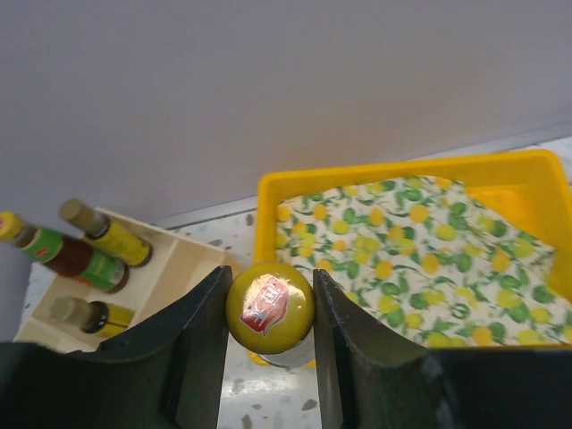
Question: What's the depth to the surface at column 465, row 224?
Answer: Somewhere near 40.1 cm.

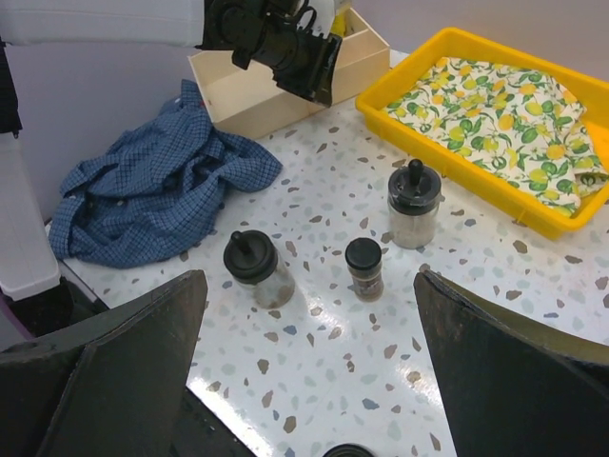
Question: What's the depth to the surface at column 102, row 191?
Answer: Somewhere near 63.0 cm.

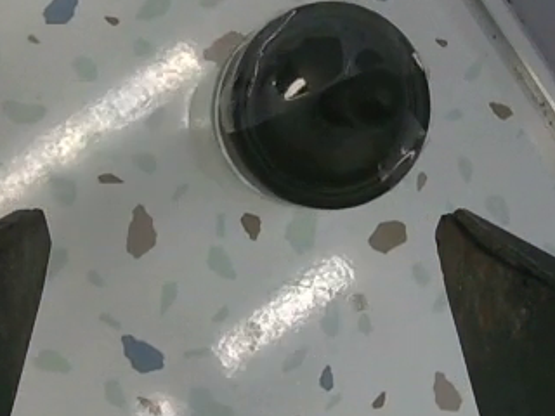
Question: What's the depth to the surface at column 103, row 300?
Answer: Somewhere near 29.7 cm.

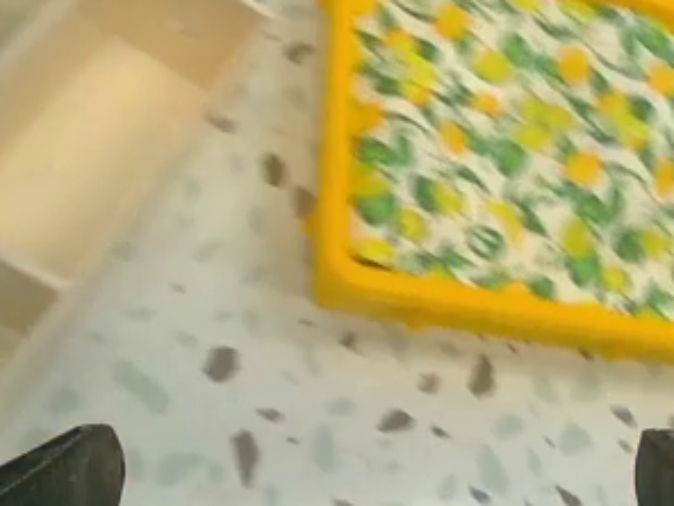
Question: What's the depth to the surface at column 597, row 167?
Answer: Somewhere near 49.7 cm.

